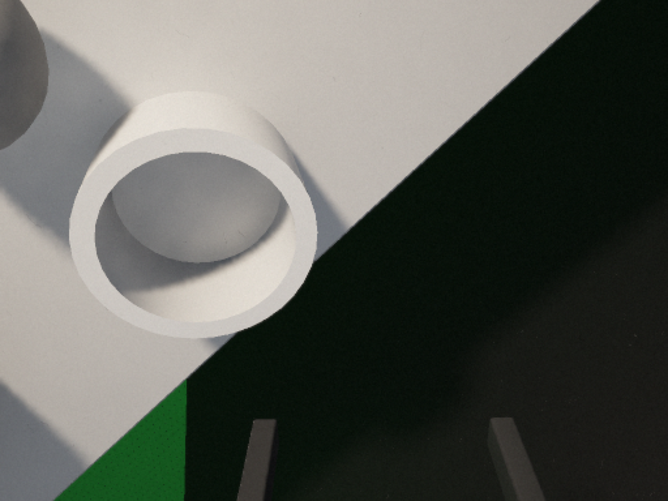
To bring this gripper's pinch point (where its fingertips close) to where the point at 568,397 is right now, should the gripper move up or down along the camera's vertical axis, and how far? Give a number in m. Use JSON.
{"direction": "down", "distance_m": 0.081}

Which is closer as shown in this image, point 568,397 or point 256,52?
point 256,52

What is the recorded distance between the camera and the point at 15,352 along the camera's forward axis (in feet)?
0.916

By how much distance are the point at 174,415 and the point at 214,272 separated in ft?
3.832

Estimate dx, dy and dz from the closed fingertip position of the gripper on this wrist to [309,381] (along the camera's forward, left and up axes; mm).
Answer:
(611, 48, -130)

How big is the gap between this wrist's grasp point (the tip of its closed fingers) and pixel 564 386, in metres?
0.408

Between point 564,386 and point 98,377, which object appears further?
point 564,386

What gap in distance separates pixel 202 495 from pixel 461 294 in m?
0.467

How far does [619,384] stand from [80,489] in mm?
1350

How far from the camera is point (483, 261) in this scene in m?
0.679

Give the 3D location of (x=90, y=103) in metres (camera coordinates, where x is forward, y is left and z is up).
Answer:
(0.227, 0.100, 0.060)

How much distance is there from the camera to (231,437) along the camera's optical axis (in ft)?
2.706

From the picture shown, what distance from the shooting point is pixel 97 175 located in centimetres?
19.4

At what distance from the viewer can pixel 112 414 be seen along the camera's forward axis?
313mm

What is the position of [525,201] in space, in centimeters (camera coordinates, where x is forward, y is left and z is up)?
(68.9, -23.7, 6.1)

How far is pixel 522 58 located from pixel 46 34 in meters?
0.201

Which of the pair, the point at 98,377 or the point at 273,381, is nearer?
the point at 98,377

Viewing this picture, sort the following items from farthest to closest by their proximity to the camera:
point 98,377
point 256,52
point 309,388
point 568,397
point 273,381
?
point 273,381, point 309,388, point 568,397, point 98,377, point 256,52

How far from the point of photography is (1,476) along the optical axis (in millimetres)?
319

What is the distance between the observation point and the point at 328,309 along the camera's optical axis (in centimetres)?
84.5

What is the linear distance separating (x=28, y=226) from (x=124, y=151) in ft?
0.289

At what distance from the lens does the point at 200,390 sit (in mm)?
969

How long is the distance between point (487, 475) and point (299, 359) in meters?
0.366

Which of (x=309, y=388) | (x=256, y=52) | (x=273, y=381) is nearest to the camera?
(x=256, y=52)

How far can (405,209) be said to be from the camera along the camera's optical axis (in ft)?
2.823

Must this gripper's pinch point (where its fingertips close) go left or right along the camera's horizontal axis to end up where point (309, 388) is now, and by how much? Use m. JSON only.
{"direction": "left", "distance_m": 0.048}

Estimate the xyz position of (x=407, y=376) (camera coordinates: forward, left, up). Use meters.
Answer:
(0.654, -0.087, -0.148)
